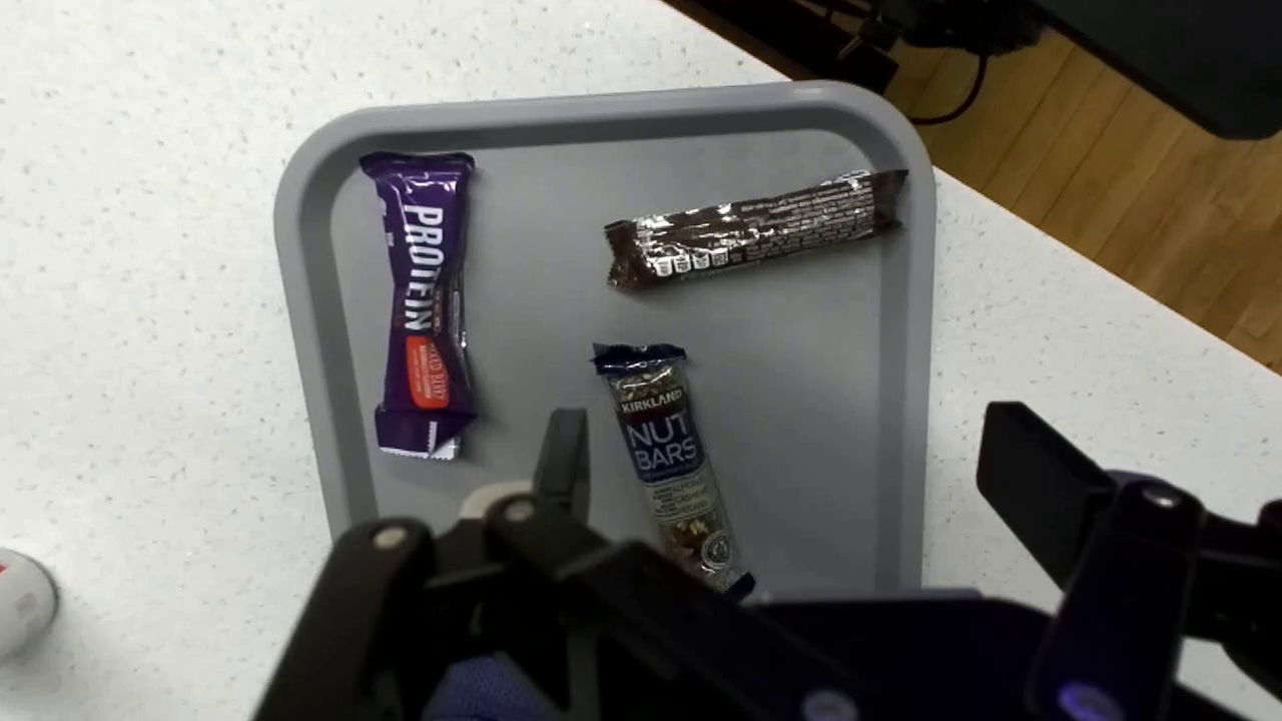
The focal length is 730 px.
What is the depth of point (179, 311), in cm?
36.0
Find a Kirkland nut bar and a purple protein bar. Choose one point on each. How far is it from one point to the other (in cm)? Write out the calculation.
Kirkland nut bar: pixel (662, 442), depth ~ 36.1 cm
Purple protein bar: pixel (422, 301), depth ~ 33.0 cm
Difference in the image plane ~ 12.8 cm
Depth difference = 36.1 - 33.0 = 3.1 cm
Distance = sqrt(difference in the image plane**2 + depth difference**2) = sqrt(12.8**2 + 3.1**2) = 13.2 cm
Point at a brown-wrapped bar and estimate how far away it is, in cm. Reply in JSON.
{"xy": [755, 227], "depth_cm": 32.6}
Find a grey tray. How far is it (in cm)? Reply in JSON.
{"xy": [531, 261], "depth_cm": 35.6}
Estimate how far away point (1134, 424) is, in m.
0.388
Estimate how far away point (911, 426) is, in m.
0.366
